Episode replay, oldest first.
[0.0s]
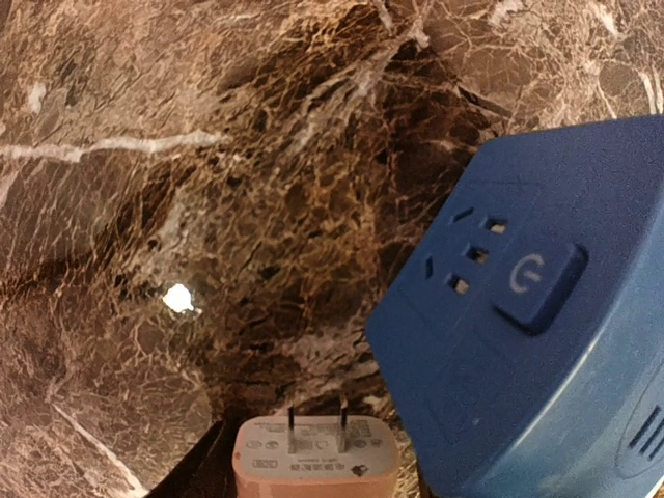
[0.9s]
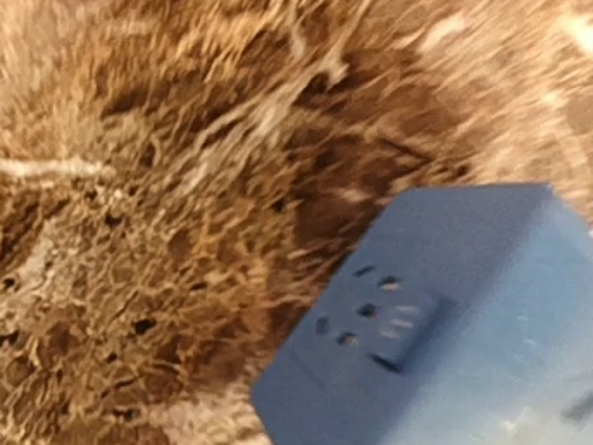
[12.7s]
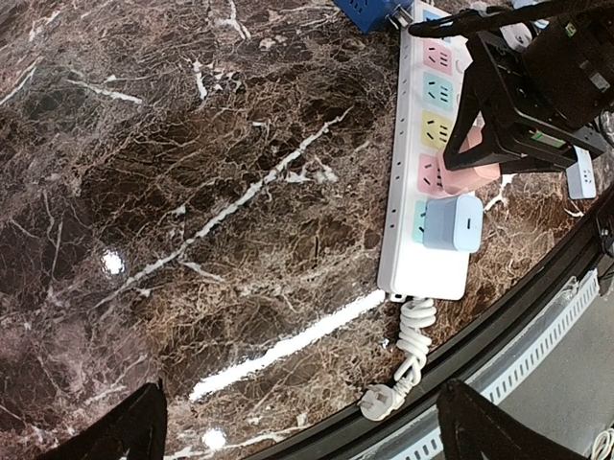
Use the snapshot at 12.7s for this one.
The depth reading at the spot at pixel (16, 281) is 21.3 cm.
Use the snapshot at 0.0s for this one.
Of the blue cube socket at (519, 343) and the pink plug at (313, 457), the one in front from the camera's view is the blue cube socket.
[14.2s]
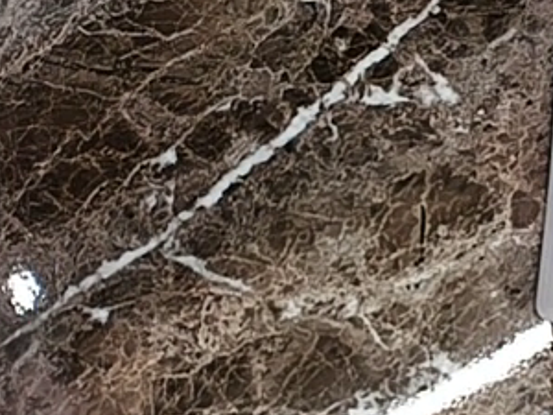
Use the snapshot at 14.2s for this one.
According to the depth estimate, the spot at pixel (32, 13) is 26.8 cm from the camera.
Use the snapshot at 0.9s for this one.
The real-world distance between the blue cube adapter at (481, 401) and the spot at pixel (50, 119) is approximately 9.9 cm.
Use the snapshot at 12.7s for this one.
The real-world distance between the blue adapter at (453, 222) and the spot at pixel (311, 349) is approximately 15.3 cm.
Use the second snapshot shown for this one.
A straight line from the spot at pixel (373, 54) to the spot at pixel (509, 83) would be 3.8 cm long.
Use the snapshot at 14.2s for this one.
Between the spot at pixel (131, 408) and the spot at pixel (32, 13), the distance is 17.9 cm.
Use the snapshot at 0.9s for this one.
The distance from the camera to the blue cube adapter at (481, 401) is 7.7 cm.
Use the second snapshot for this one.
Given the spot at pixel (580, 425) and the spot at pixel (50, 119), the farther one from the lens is the spot at pixel (50, 119).
